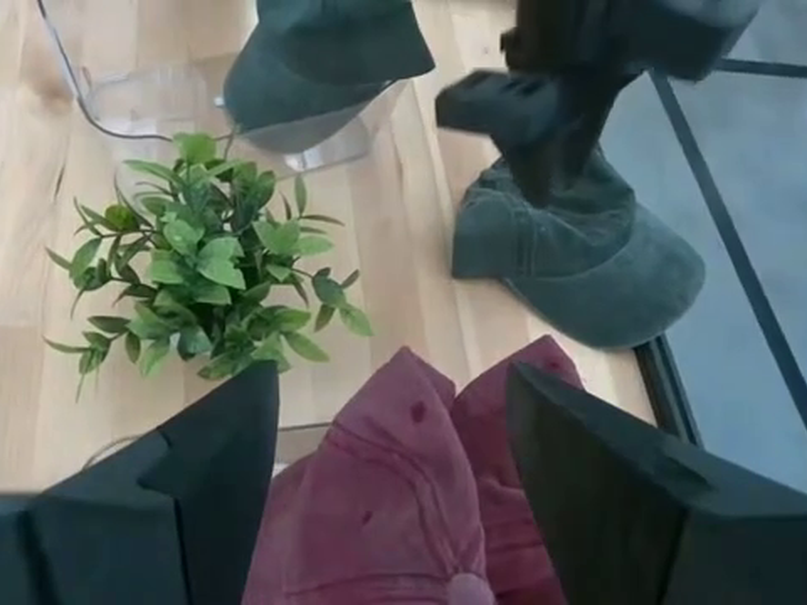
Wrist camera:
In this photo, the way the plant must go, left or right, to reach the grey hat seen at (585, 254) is right.
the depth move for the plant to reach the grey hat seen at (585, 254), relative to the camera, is farther
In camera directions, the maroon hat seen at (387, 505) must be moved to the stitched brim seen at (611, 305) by 205 millimeters to the right, 89 millimeters up and 214 millimeters forward.
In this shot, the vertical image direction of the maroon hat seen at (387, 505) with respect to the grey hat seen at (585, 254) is down.
